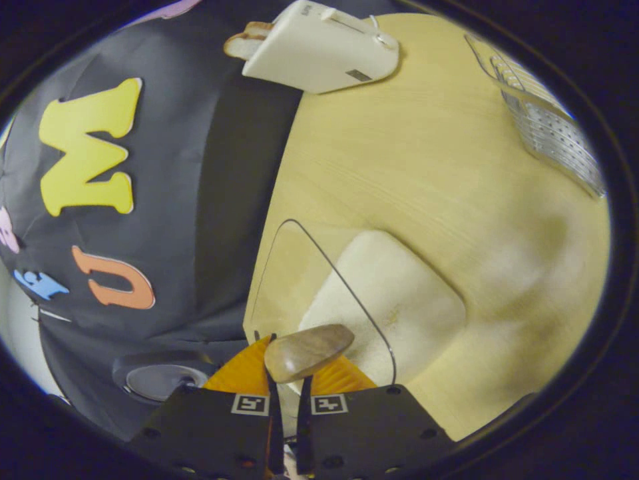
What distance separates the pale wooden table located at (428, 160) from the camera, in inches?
8.5 inches
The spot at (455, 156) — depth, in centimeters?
18.8 centimeters
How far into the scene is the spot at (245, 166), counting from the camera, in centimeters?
44.1 centimeters
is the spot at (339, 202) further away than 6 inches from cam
yes
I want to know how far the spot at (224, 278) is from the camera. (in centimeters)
63.8 centimeters
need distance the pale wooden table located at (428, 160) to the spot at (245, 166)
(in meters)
0.372 meters
